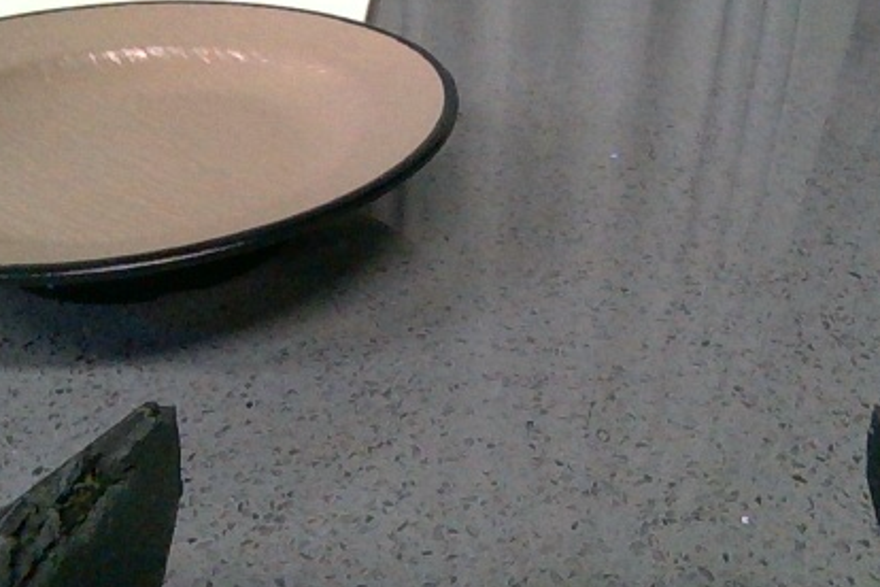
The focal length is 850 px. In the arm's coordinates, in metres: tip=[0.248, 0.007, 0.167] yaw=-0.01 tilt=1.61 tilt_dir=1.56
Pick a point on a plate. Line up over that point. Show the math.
Plate: pixel (117, 139)
Going straight down, the gripper lands: below the picture
Gap right in the picture ≈ -0.129 m
Gap up in the picture ≈ 0.220 m
Picture right, in the arm's axes = (cos(yaw), sin(yaw)) = (cos(-0.01), sin(-0.01)) = (1.000, -0.010)
Picture up, in the arm's axes = (-sin(yaw), cos(yaw)) = (0.010, 1.000)
Move = gap right × picture right + gap up × picture up = -0.129 × (1.000, -0.010) + 0.220 × (0.010, 1.000) = (-0.127, 0.221) m
New position = tip + move = (0.248, 0.007) + (-0.127, 0.221) = (0.121, 0.228) m
Distance to move = √((-0.127)² + 0.221²) = 0.255 m
Lined up before the move (within 0.02 m)? 0.255 ≥ 0.02, so no
